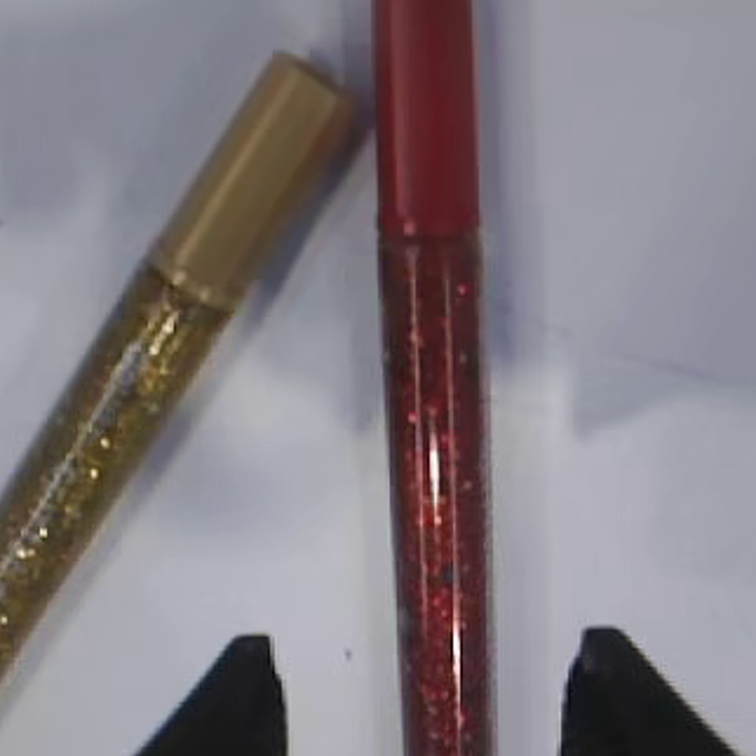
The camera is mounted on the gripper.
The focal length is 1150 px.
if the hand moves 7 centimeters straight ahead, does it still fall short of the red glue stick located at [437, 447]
no
